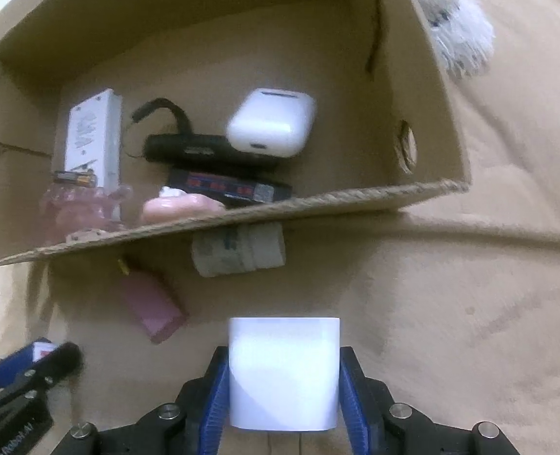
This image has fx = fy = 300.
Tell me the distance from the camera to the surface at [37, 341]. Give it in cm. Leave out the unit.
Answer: 14.1
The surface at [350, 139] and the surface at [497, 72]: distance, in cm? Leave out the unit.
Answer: 17.4
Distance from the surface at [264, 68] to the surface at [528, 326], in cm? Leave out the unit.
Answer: 22.9
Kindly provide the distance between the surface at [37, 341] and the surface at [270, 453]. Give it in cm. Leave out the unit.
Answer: 16.6
